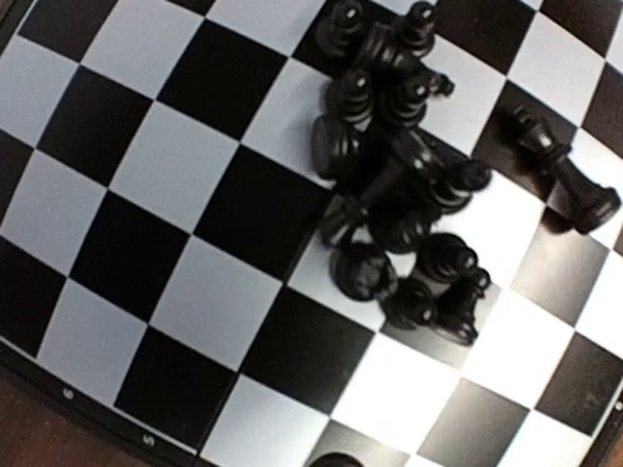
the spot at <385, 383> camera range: 6 inches
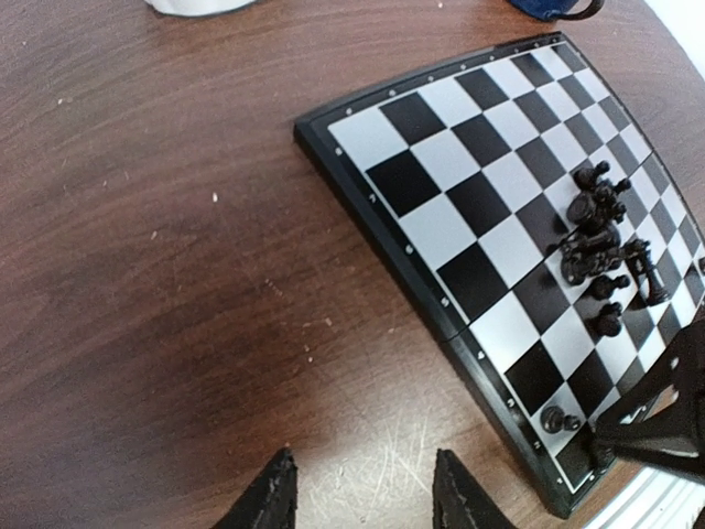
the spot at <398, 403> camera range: 7 inches
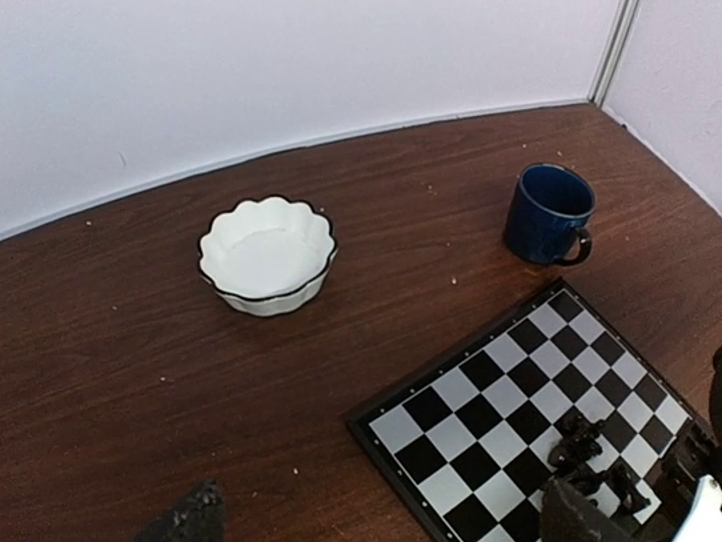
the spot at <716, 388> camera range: 6 inches
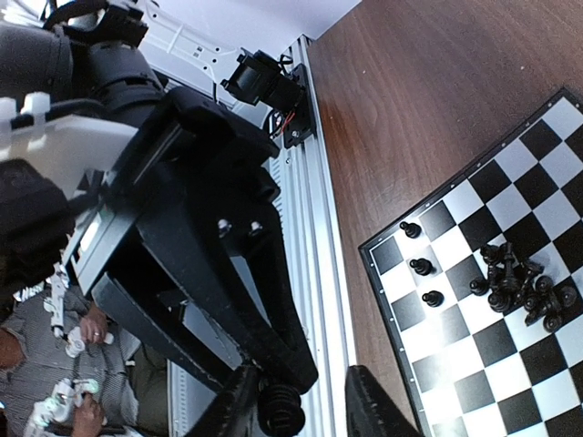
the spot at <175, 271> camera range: 4 inches
